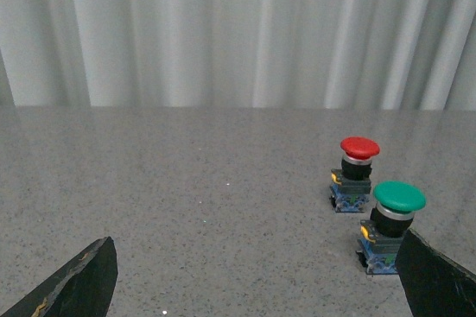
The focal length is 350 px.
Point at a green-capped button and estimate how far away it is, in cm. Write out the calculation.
Pixel: (402, 197)
Edges: (375, 196), (424, 196)
Size in pixels = 424 - 375 = 49 px
Physical size: about 3.6 cm
Distance from the camera = focal length * physical size / size in pixels = 350 * 3.6 / 49 = 25.7 cm
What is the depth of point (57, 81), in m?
0.681
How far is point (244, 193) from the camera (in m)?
0.405
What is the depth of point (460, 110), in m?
0.682
